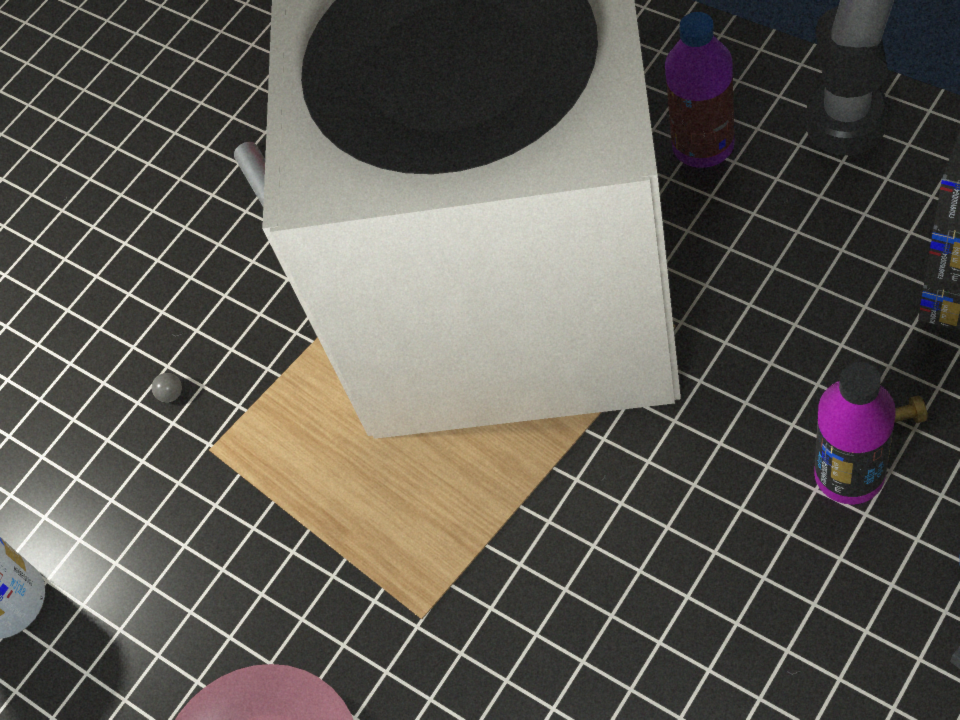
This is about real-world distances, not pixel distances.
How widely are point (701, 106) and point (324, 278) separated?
43.9cm

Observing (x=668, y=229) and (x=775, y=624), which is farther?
(x=668, y=229)

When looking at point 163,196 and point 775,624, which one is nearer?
point 775,624

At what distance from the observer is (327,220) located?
3.458 feet

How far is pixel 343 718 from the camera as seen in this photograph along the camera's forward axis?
1191 millimetres

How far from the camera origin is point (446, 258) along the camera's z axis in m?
1.096

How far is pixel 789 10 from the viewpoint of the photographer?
2.376 meters

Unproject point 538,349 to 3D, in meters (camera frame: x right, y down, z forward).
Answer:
(0.049, -0.009, 1.215)

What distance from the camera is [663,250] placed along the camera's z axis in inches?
43.51

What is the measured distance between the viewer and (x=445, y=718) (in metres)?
1.197

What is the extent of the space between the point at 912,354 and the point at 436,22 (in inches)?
20.27

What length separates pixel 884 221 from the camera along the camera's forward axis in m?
1.366

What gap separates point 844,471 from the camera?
3.875ft

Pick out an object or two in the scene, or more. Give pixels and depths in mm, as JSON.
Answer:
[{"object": "bottle", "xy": [854, 435], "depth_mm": 1132}, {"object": "plate", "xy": [445, 78], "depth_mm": 1098}]

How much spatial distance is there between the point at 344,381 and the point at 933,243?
50.5 cm

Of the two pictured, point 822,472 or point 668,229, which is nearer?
point 822,472

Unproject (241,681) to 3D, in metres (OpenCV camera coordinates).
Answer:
(-0.200, 0.269, 1.223)

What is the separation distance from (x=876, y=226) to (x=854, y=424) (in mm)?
307
